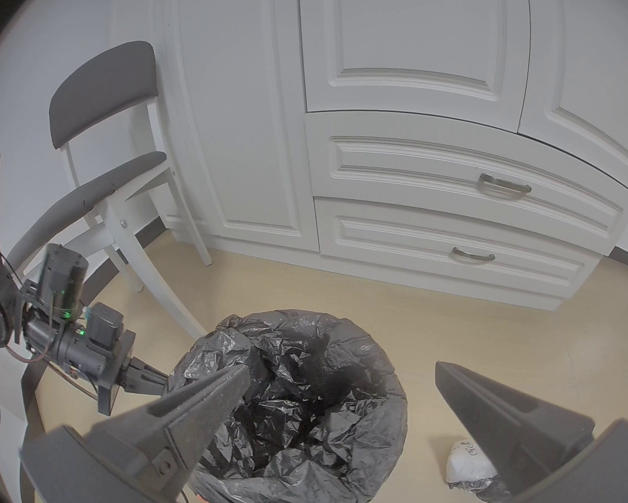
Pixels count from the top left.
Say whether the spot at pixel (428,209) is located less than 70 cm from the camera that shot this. yes
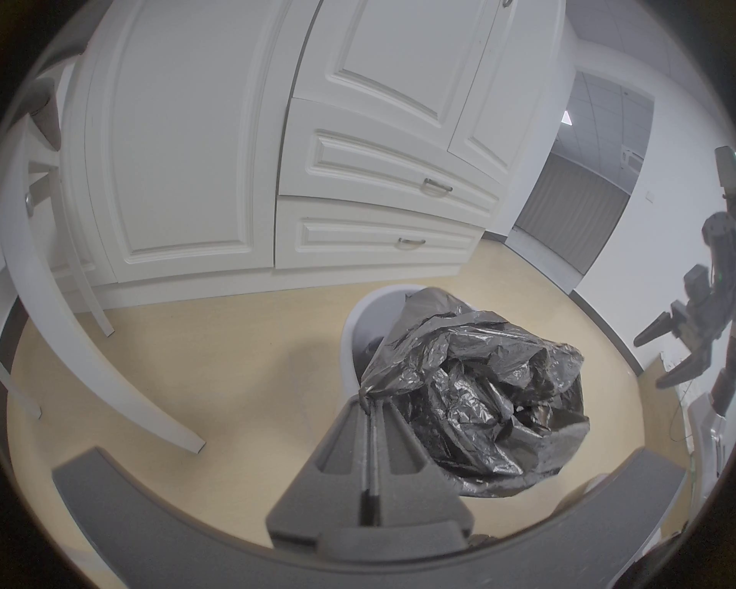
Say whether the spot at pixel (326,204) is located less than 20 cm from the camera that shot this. no
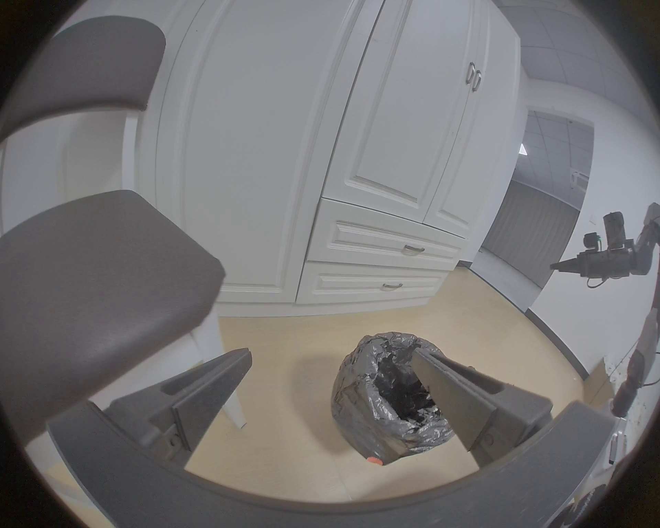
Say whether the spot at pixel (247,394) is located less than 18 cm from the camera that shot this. no
